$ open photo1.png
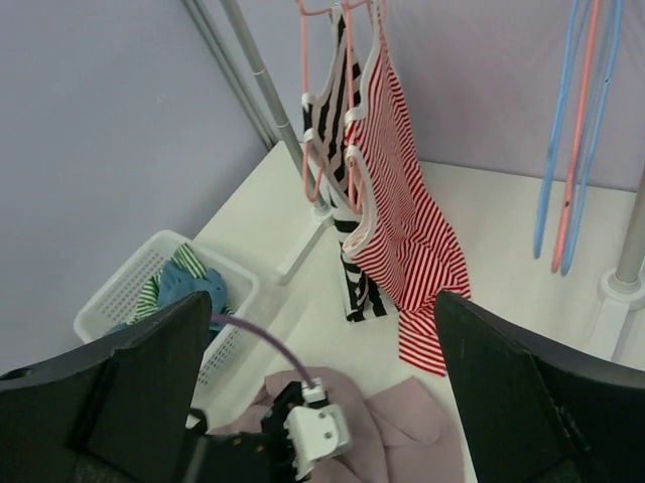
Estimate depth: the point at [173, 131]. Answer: 0.901 meters.
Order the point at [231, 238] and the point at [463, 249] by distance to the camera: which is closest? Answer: The point at [463, 249].
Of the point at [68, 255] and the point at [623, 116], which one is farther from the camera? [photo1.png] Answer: The point at [68, 255].
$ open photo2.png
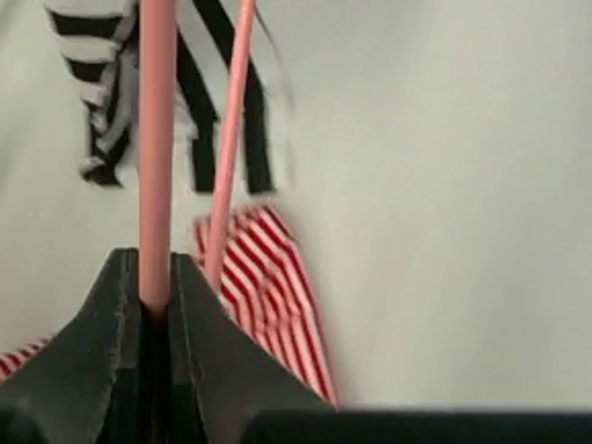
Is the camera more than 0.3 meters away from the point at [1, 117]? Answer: Yes.
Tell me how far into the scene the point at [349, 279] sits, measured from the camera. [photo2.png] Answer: 0.545 meters.
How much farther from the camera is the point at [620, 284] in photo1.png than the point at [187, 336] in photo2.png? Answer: 0.435 meters.
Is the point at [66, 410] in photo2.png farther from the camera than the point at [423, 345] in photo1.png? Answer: No.
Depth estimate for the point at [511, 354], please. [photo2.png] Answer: 0.519 meters.
